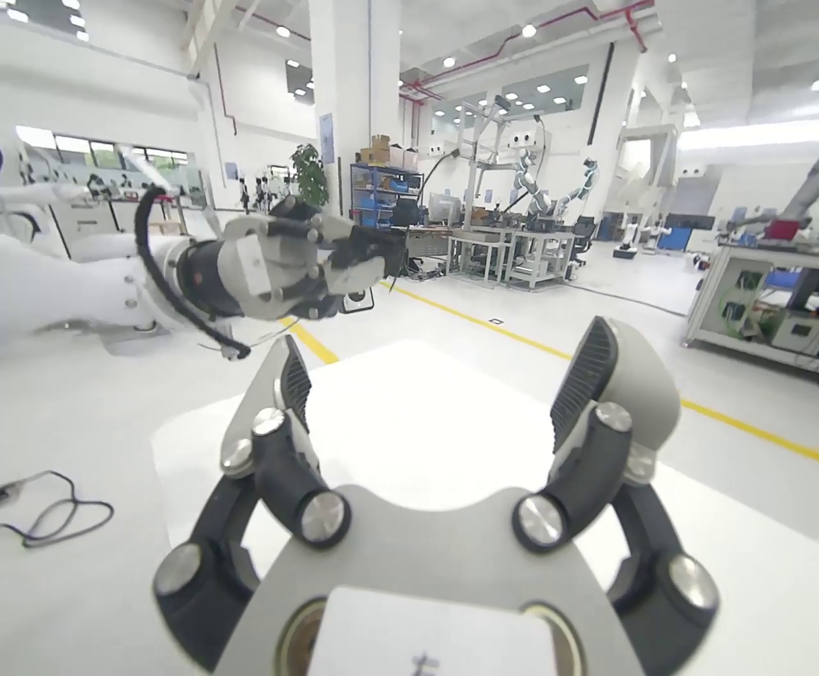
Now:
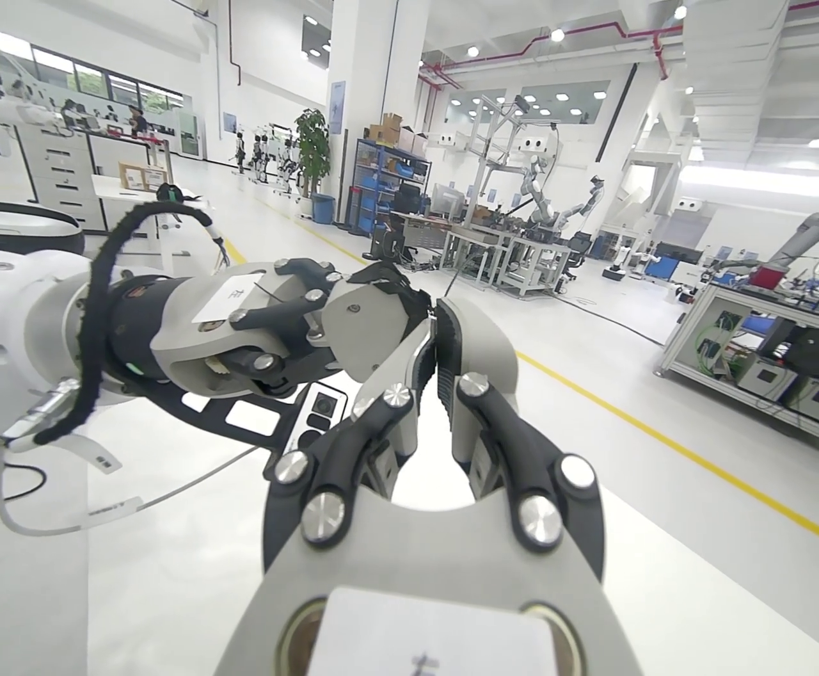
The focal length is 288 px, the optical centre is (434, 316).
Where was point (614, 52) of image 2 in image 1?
[588, 36]
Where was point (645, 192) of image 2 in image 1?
[644, 166]
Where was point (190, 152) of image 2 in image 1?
[199, 204]
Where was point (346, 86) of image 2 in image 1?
[333, 117]
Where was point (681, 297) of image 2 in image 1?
[700, 265]
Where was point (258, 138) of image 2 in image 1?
[259, 180]
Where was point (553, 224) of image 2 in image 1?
[552, 212]
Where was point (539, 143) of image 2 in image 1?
[527, 137]
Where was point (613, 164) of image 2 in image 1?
[606, 144]
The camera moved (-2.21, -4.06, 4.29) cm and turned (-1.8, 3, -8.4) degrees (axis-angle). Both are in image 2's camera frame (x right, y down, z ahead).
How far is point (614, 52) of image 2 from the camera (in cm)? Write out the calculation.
Same point in image 1: (588, 36)
Lens distortion: small
Without the rotation = (588, 36) rotated by (1.8, -3, 8.4) degrees = (613, 52)
Parallax in x = 613 - 614 = -1 px, too small to triangulate
Depth ~ 491.6 cm
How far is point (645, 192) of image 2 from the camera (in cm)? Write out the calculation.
Same point in image 1: (644, 166)
Lens distortion: small
Without the rotation = (644, 166) rotated by (1.8, -3, 8.4) degrees = (644, 191)
Parallax in x = 644 - 645 = -1 px, too small to triangulate
Depth ~ 586.5 cm
